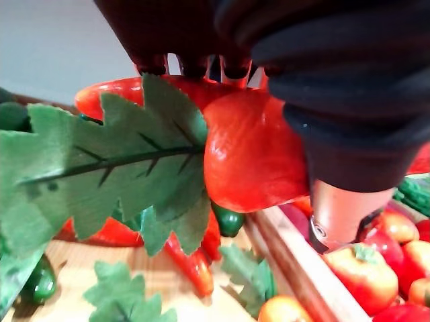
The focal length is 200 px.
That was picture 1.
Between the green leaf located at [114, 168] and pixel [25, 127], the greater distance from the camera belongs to pixel [25, 127].
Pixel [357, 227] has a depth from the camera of 7.9 cm.
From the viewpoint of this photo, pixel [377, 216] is 7.7 cm away.
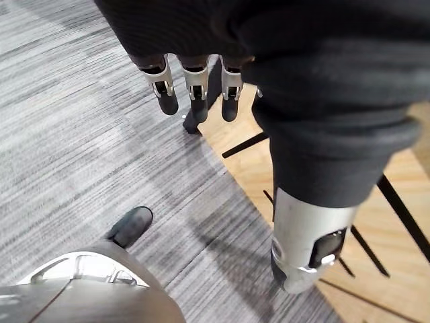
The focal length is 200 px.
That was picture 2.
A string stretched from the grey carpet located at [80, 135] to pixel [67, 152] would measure 5.7 cm.
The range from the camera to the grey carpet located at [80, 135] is 56.8 cm.
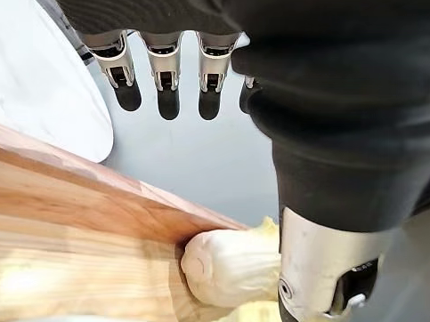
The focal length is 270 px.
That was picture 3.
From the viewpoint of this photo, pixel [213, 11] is 6.8 cm away.
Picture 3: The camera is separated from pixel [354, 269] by 8.5 cm.
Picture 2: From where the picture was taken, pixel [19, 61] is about 58.0 cm away.
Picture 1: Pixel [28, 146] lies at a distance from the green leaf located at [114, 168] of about 2.7 cm.
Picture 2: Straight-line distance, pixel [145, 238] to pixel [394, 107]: 60.5 cm.
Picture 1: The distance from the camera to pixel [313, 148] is 6.5 cm.
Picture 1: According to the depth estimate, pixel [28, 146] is 6.9 cm from the camera.
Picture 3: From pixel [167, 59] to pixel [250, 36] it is 10.2 cm.
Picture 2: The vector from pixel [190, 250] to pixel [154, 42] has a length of 58.5 cm.
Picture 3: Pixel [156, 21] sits 8.2 cm from the camera.
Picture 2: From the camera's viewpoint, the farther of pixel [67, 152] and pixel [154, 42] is pixel [67, 152].
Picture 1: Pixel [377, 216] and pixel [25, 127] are 17.9 cm apart.
